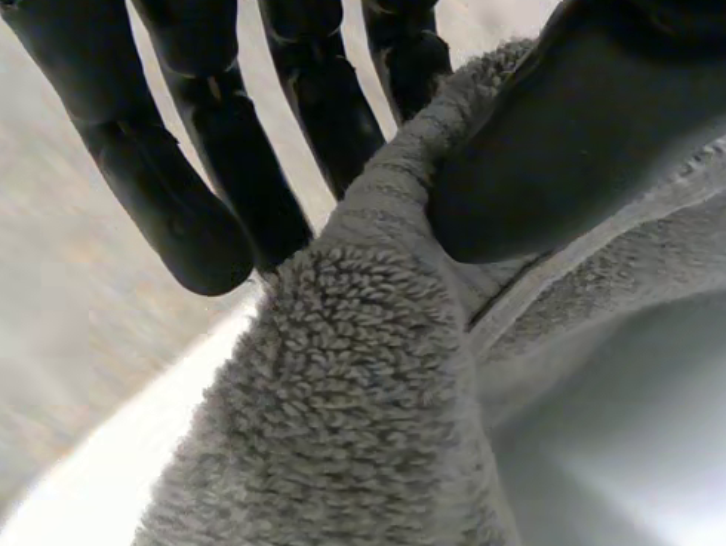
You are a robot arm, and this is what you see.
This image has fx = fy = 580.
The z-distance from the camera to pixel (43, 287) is 57.6 centimeters.
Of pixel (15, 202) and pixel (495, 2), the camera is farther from pixel (495, 2).
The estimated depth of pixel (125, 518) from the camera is 42.6 centimeters.
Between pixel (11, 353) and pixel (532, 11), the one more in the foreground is pixel (11, 353).
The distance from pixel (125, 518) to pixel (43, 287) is 26.4 centimeters.
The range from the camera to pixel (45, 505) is 55.7 centimeters.
